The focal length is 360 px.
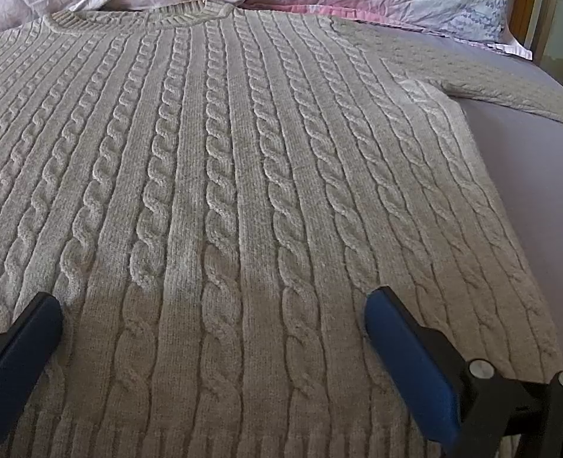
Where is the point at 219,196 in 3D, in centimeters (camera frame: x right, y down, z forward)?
(-2.6, -1.3, 15.0)

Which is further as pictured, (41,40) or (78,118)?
(41,40)

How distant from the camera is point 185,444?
8.6cm

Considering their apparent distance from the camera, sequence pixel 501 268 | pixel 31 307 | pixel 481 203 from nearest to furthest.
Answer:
1. pixel 31 307
2. pixel 501 268
3. pixel 481 203

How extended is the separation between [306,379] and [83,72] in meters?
0.255

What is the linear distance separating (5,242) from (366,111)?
20.8 centimetres

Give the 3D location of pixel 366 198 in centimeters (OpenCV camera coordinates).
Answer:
(3.8, -1.3, 16.0)

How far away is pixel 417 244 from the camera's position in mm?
144

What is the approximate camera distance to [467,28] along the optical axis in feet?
1.360

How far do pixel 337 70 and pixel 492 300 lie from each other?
202 mm

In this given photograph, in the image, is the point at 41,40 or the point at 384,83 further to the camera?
the point at 41,40

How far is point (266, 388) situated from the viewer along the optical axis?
10.0 centimetres

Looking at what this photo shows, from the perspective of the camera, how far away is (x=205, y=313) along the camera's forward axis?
0.113m

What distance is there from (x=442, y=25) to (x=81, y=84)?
457mm

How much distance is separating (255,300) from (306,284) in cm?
1.9

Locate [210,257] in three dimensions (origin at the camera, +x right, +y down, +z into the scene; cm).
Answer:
(-2.5, 1.0, 12.8)

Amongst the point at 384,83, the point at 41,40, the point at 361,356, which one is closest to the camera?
the point at 361,356

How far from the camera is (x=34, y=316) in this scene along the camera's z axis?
3.33 inches

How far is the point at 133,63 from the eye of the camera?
0.242 metres

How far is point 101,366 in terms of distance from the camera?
96 mm

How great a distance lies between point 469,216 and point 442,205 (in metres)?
0.015

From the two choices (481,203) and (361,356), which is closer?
(361,356)

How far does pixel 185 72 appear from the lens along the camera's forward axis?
23.4cm
